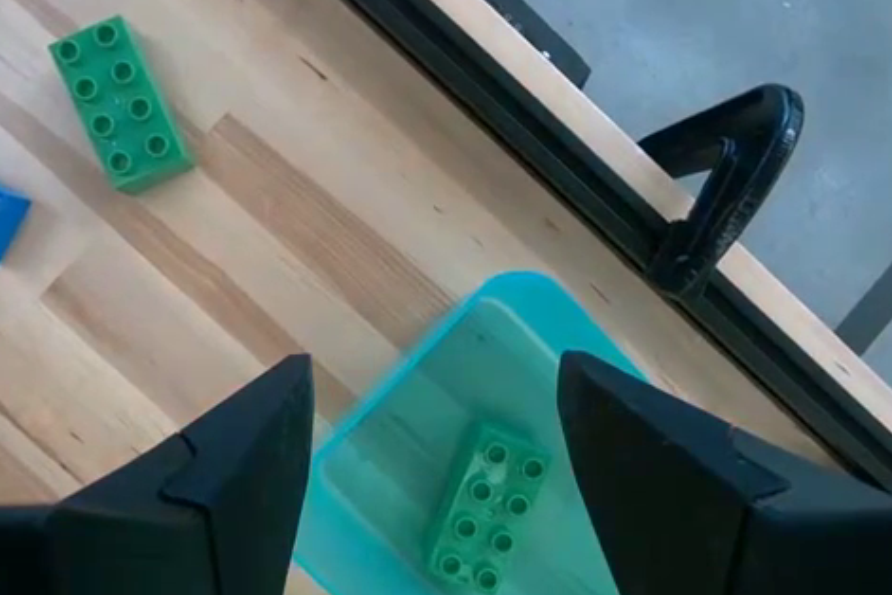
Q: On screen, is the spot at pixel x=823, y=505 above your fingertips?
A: No.
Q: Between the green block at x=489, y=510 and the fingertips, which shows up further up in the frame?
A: In the frame, the fingertips appear further up.
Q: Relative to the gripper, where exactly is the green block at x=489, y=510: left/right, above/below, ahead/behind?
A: The move is 3.3 cm right, 12.6 cm down and 10.8 cm forward.
